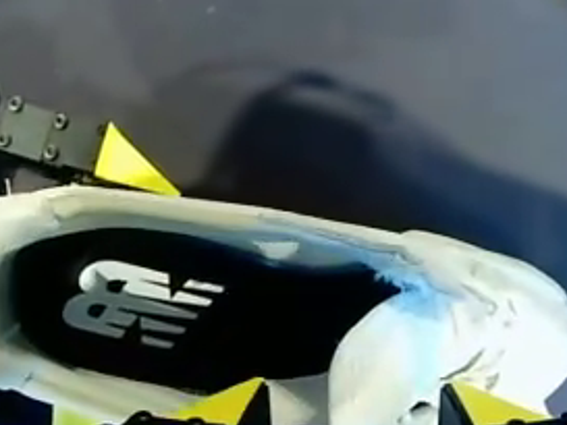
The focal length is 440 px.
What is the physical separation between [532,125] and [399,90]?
110 millimetres

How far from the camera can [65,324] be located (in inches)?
5.79

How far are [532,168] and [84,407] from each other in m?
0.288

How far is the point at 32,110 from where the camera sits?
0.468ft

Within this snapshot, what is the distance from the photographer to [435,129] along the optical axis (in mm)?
242

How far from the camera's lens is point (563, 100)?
278 millimetres

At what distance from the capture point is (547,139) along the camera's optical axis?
26.8cm

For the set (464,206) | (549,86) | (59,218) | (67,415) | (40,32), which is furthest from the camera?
(549,86)

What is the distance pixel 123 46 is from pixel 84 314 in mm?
128

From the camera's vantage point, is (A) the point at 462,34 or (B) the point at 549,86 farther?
(B) the point at 549,86

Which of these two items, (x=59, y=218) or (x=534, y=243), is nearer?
(x=59, y=218)

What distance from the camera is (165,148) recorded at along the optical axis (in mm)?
201

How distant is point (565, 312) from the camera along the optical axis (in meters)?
0.188

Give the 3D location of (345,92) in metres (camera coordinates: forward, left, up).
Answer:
(0.228, -0.032, 0.065)

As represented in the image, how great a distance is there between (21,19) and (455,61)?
257 mm

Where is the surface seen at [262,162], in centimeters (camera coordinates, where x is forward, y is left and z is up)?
(21.3, 1.0, 2.4)

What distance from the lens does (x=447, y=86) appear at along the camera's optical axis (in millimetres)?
247

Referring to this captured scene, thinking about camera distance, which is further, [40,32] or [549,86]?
[549,86]

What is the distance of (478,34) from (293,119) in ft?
0.495

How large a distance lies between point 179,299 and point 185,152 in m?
0.075

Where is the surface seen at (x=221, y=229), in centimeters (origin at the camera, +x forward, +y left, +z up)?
(11.9, 1.7, -0.4)

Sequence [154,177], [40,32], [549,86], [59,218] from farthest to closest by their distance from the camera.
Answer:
1. [549,86]
2. [40,32]
3. [154,177]
4. [59,218]

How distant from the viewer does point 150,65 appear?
0.661 ft
